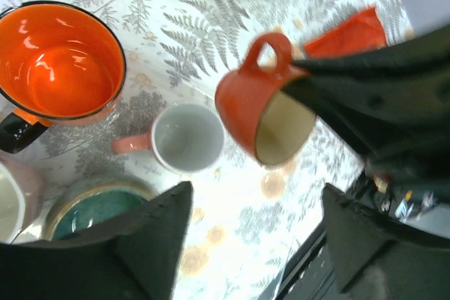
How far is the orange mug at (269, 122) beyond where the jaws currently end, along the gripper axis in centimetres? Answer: 5.5 centimetres
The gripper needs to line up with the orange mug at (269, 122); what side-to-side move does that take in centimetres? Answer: right 1.0 centimetres
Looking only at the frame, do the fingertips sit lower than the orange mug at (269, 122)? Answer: yes
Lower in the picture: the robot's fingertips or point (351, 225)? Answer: point (351, 225)
